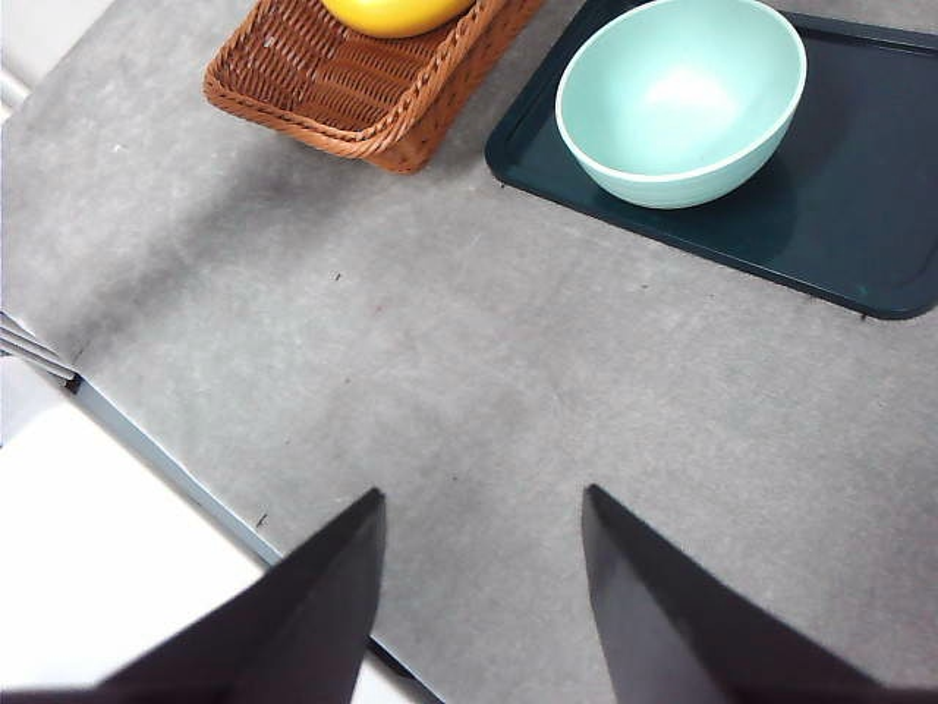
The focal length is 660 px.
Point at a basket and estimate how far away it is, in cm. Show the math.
Position in the image: (365, 90)
Edge pixels: (202, 87), (477, 87)
Span in the image = 477 - 202 = 275 px
True span: about 19.4 cm
Distance = focal length * true span / span in the image = 660 * 19.4 / 275 = 46.6 cm
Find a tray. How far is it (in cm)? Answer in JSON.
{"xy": [849, 222], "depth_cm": 32.8}
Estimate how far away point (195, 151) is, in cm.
54.1
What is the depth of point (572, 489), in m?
0.323
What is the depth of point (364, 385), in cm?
39.0
